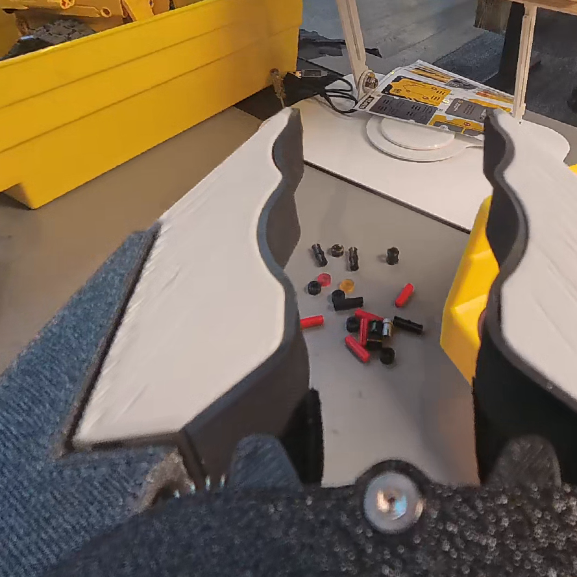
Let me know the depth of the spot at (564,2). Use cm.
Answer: 23.3
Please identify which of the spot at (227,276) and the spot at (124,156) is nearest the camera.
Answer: spot at (227,276)
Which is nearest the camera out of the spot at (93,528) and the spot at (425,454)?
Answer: spot at (93,528)
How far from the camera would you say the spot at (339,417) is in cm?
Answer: 25.6
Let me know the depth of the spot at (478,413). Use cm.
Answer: 24.2
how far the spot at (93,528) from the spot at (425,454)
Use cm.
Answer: 19.7
